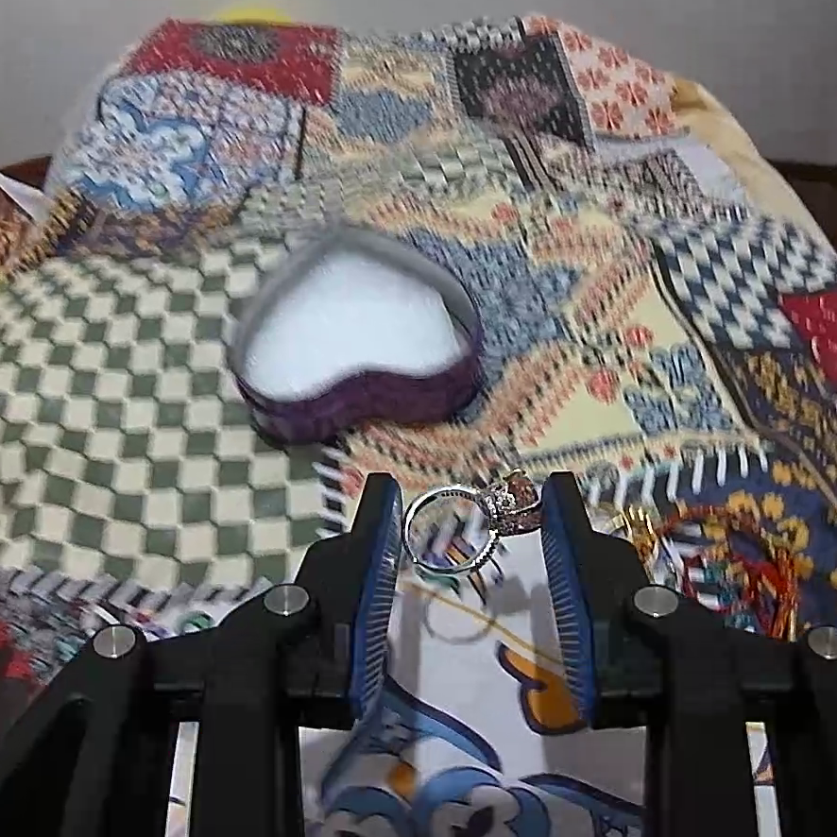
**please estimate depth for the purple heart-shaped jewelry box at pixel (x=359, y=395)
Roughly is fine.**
about 22 cm

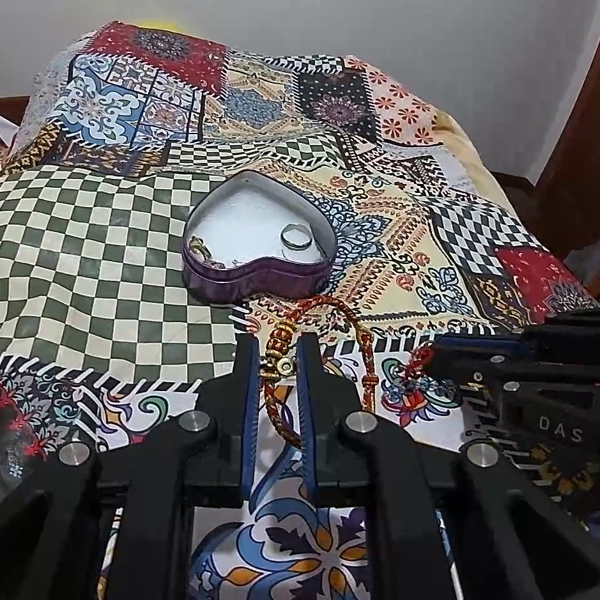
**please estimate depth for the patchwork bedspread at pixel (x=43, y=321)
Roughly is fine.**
about 19 cm

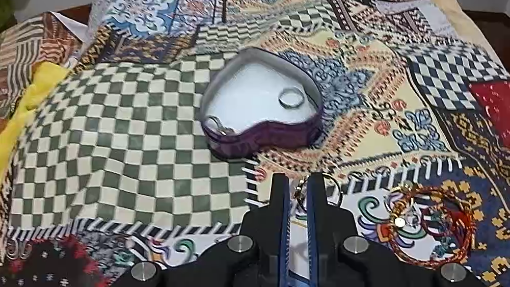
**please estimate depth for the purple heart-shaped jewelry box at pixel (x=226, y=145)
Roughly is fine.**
about 24 cm

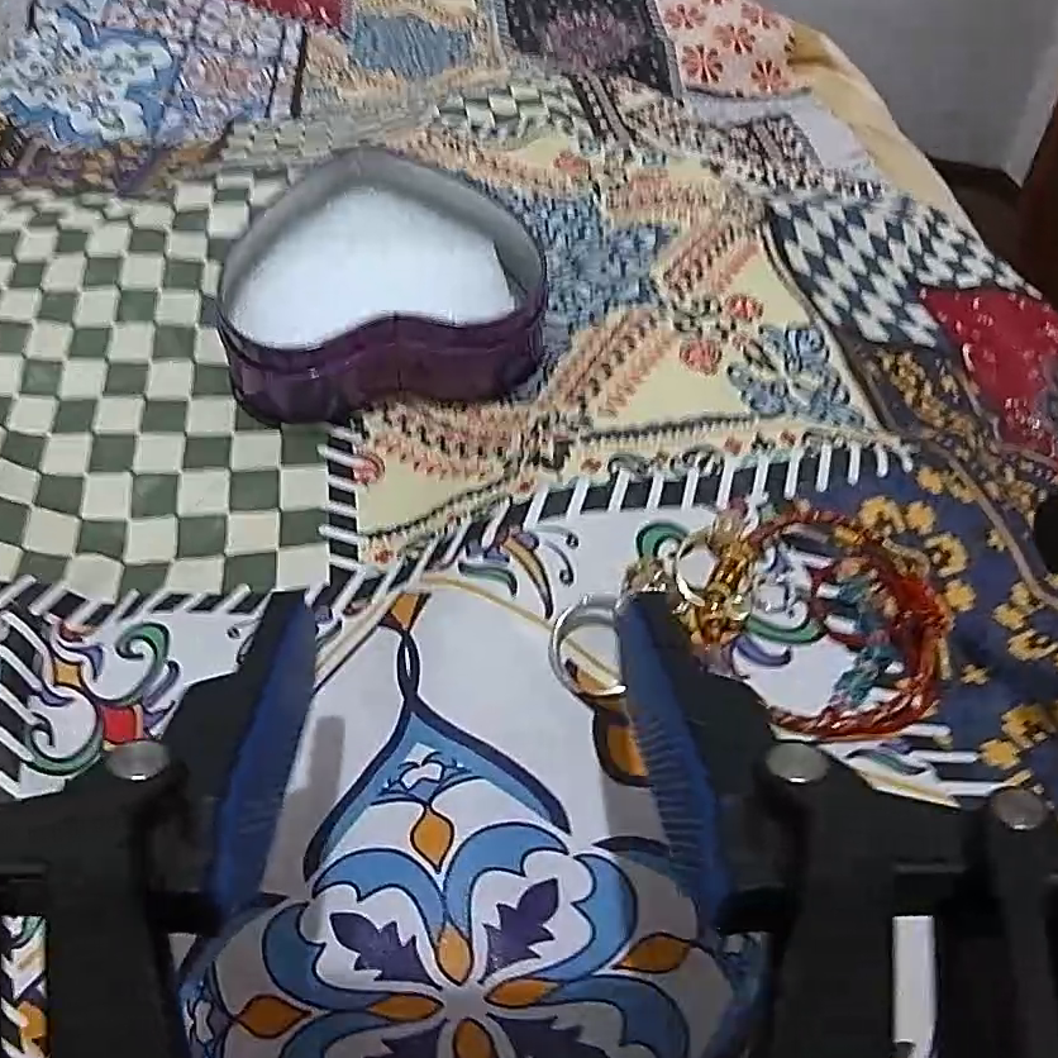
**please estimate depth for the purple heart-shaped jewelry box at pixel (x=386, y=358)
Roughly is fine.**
about 23 cm

